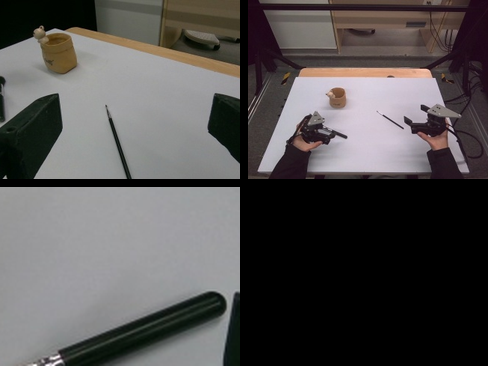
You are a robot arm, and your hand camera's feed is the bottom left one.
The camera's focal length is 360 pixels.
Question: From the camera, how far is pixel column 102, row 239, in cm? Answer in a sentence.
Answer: Seen from the camera, pixel column 102, row 239 lies at a depth of 18.2 centimeters.

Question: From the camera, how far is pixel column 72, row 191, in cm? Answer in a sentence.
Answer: Seen from the camera, pixel column 72, row 191 lies at a depth of 19.5 centimeters.

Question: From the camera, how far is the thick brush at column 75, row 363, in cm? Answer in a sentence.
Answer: Seen from the camera, the thick brush at column 75, row 363 lies at a depth of 13.9 centimeters.

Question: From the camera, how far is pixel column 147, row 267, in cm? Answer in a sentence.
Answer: Seen from the camera, pixel column 147, row 267 lies at a depth of 17.7 centimeters.

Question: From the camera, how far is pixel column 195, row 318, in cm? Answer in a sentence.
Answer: Seen from the camera, pixel column 195, row 318 lies at a depth of 15.9 centimeters.

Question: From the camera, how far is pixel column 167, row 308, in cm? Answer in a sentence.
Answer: Seen from the camera, pixel column 167, row 308 lies at a depth of 16.0 centimeters.

